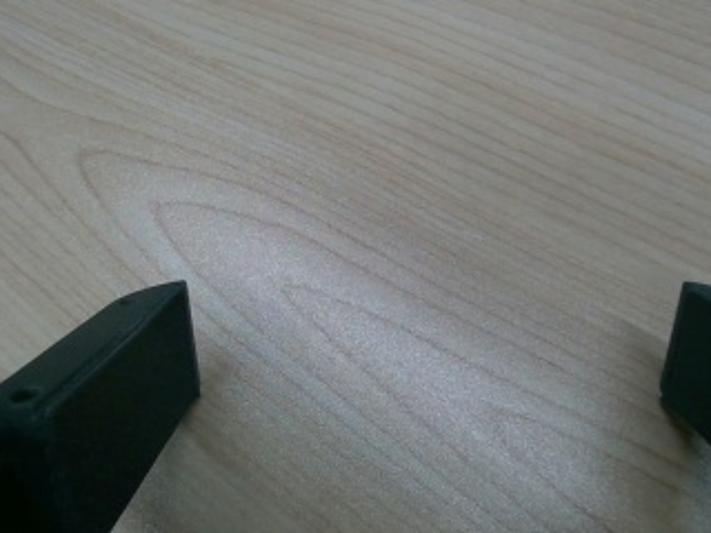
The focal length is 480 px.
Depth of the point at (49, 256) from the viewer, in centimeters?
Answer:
About 11.4 cm from the camera.
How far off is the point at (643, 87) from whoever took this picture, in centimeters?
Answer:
The camera is 12.7 cm from the point at (643, 87).
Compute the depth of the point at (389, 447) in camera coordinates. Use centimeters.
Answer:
9.1 cm.
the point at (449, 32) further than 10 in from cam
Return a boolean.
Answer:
False
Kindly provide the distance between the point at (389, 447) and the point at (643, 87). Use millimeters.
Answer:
Around 117 mm, point to point.
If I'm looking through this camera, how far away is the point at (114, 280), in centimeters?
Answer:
Close to 11.1 cm.
